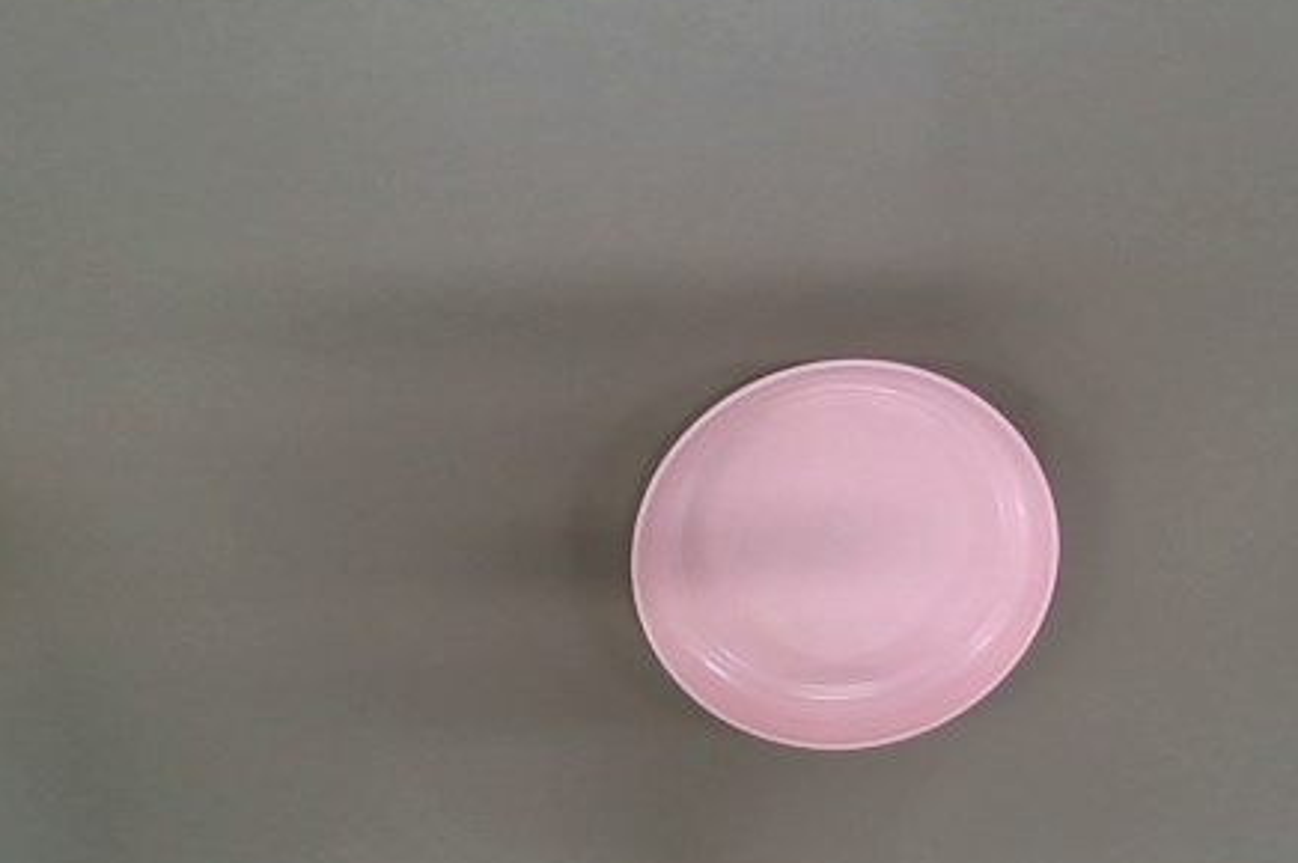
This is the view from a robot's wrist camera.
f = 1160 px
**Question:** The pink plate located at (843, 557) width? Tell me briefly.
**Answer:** To fit around the pink plate located at (843, 557), the fingers should spread 19.7 cm.

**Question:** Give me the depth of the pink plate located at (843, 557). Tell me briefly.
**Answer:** Looking through the camera, the pink plate located at (843, 557) is about 55.6 cm away.

